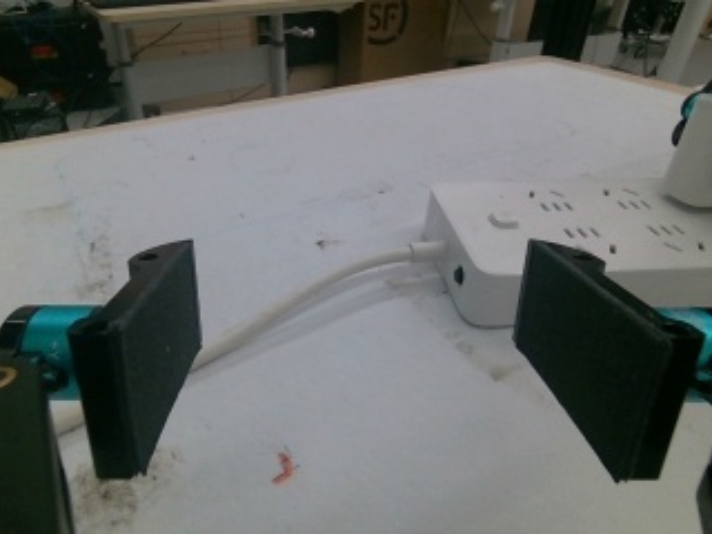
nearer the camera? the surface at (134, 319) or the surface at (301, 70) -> The surface at (134, 319).
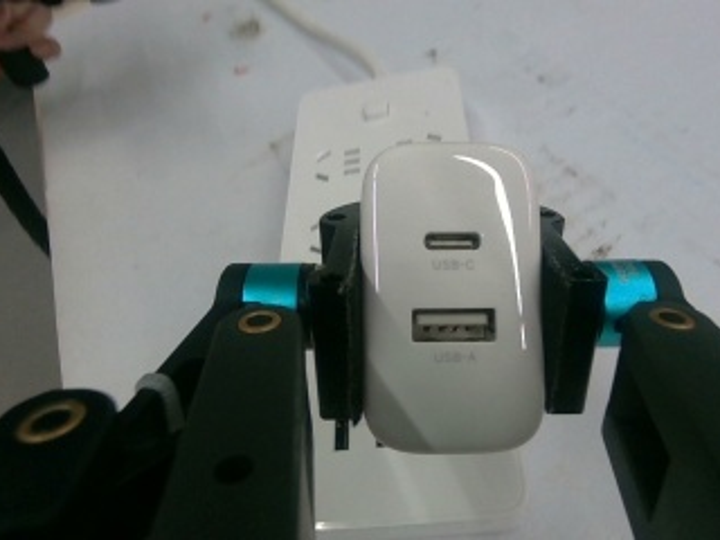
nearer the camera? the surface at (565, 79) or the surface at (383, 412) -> The surface at (383, 412).
